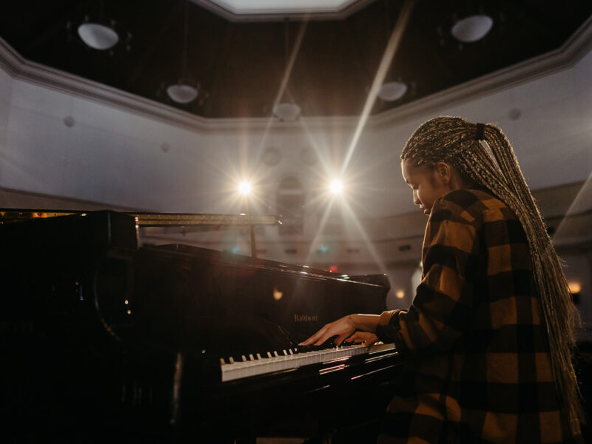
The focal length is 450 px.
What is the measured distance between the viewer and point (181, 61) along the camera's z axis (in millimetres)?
11685

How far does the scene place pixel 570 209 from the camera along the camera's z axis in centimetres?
1046

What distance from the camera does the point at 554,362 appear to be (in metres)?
1.40

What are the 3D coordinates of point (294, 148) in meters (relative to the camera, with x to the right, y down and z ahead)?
(-0.04, -2.38, 14.61)

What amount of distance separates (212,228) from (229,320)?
148 centimetres

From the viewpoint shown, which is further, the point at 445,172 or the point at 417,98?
the point at 417,98

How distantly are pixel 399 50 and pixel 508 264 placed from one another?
11013mm

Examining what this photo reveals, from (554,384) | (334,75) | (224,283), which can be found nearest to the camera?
(554,384)

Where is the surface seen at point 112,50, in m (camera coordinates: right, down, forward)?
(-4.22, -3.93, 10.32)

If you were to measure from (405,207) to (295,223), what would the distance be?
134 inches

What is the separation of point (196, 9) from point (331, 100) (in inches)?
197

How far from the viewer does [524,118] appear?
38.2 ft

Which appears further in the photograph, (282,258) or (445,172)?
(282,258)

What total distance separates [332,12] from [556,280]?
10.2 m

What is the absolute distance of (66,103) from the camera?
11829 mm

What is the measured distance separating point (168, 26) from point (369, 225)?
25.8 feet

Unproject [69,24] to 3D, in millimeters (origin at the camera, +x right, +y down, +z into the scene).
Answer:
(-4693, -4078, 9290)

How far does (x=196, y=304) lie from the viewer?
1734 mm

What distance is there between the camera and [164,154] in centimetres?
1362

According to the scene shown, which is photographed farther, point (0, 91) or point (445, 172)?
point (0, 91)

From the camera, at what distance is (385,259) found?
13.5 m

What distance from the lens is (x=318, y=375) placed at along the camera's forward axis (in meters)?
1.64

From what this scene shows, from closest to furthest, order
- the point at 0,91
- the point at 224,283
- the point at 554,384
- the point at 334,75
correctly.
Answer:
1. the point at 554,384
2. the point at 224,283
3. the point at 0,91
4. the point at 334,75
